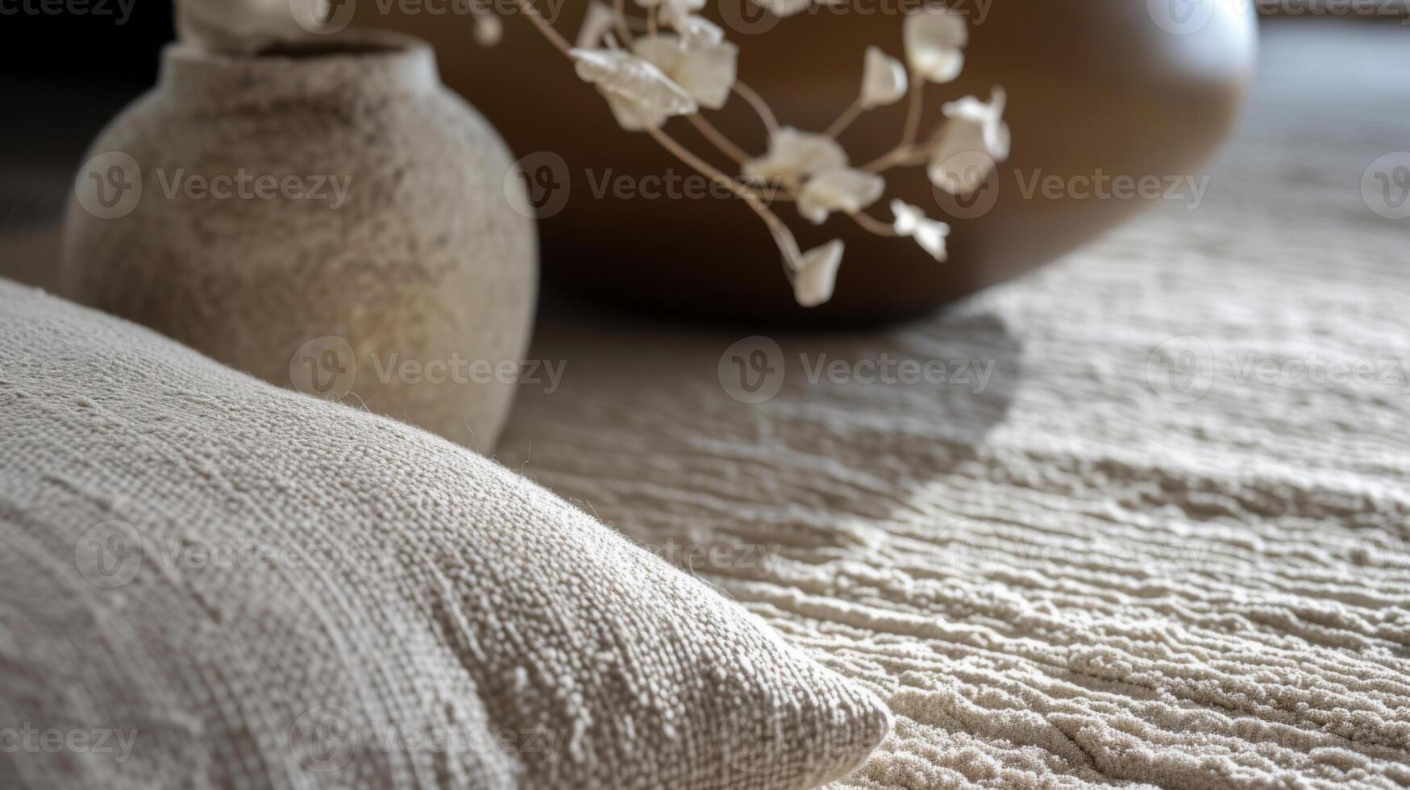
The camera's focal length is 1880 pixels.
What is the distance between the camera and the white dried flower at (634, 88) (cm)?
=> 61.0 cm
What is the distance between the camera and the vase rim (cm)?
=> 73.7 cm
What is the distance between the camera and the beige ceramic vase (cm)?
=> 73.3 cm
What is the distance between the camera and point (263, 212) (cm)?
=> 73.3 cm
